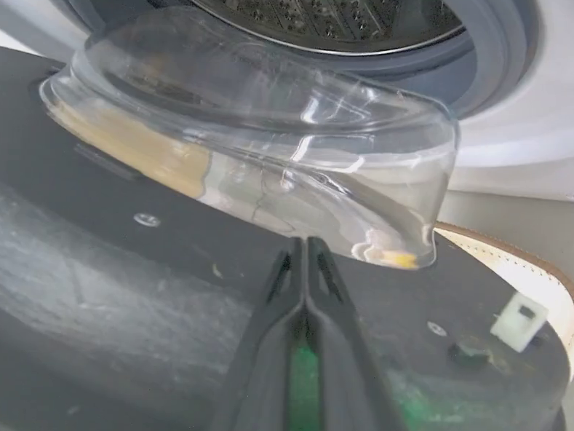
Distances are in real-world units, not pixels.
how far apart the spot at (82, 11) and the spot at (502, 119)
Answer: 343mm
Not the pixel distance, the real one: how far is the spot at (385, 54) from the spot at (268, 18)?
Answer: 165mm
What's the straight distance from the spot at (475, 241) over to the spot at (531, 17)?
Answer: 349mm
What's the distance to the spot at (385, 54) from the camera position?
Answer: 383mm
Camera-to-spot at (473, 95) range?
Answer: 265mm
